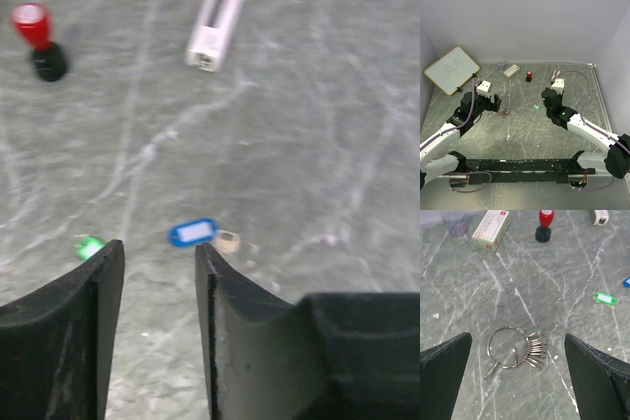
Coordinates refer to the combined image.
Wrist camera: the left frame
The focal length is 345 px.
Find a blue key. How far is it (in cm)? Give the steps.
Position in the image: (193, 231)
Edges: (168, 239), (217, 226)
Size in the image = sqrt((217 - 168)**2 + (239 - 226)**2) = 51 px
Actual size ~ 5.0 cm
Distance from the camera = focal length * actual size / size in the image = 345 * 5.0 / 51 = 33.8 cm
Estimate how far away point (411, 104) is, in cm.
39.2
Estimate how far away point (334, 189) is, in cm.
35.7
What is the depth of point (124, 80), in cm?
39.1
